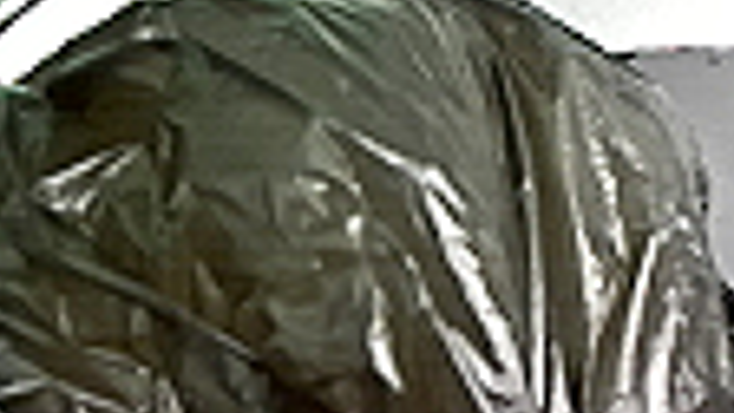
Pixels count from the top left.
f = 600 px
Camera-to-point (527,167) range in cm?
Answer: 14.2
What is the distance between the camera and point (730,140) in cm?
Answer: 55.1
Estimate how far from the lens point (429,317) is. I need it in cm.
Answer: 11.8
